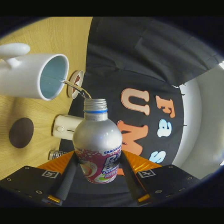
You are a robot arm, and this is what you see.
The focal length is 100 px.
Input: What is the distance between pixel 88,175 and the round dark brown coaster at 21,132, measured point to point, in inches? Don't use digits.
Output: Nine inches
Input: Note to self: check how much farther the round dark brown coaster at 21,132 is from the camera than pixel 133,177. (Unit: inches) Don't use digits.
Output: Four inches
Input: distance from camera to pixel 35,146, in inches? Don't use digits.
Output: Eleven inches
Input: How far does the small silver ridged cap at 56,154 lie from the point of view of this shot, in inches? Don't use digits.
Output: Eighteen inches
Input: Which lies at a shorter distance from the camera: pixel 146,89 or pixel 88,175?
Output: Pixel 88,175
